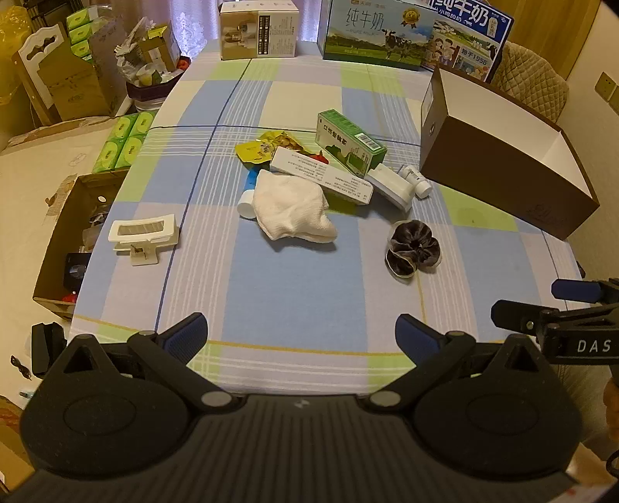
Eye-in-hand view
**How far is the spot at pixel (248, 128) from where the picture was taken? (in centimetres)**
44 cm

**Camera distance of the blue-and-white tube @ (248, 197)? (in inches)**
13 in

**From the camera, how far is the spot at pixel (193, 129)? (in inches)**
17 in

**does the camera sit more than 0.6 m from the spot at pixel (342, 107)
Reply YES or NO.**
NO

